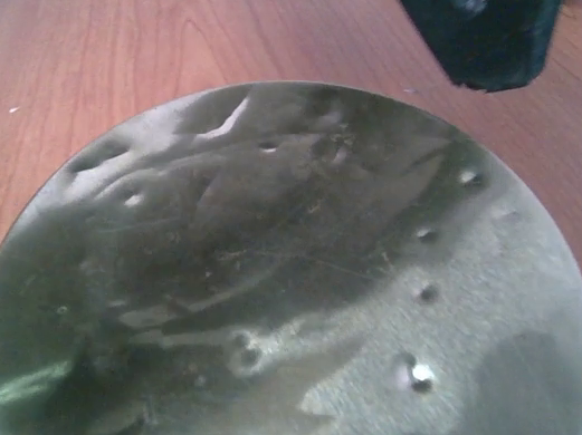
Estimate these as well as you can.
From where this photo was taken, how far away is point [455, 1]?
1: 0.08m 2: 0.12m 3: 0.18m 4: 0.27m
1
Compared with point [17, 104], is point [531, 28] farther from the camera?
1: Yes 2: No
2
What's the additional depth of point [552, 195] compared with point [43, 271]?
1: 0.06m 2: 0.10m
2
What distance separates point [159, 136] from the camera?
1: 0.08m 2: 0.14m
1
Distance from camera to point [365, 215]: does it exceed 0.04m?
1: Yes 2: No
1
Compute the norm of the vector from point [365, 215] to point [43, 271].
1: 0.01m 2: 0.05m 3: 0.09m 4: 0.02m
2
